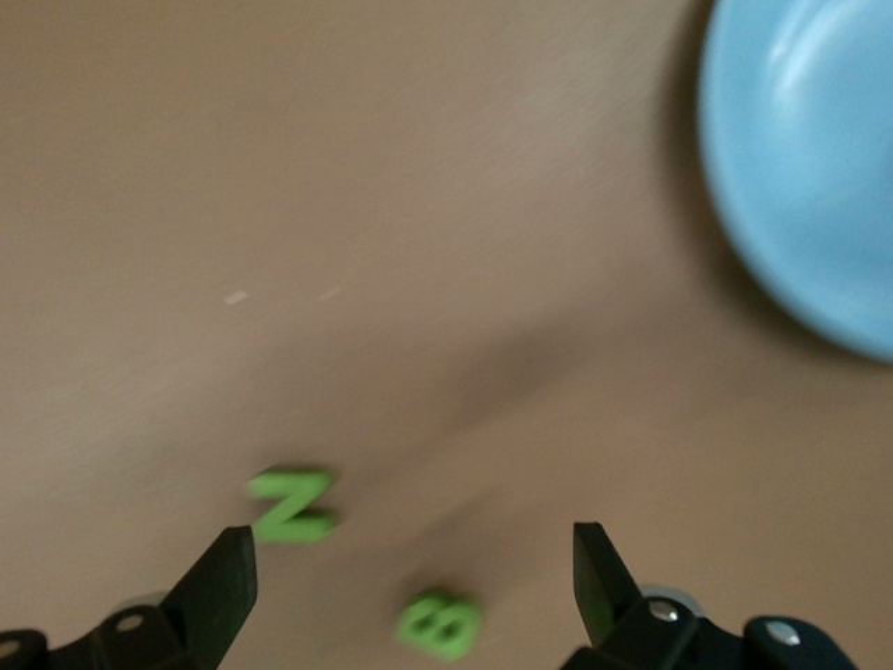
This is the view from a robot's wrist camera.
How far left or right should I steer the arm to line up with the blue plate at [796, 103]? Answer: Probably 14.5 cm to the right.
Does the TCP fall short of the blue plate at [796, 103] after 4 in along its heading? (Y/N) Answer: N
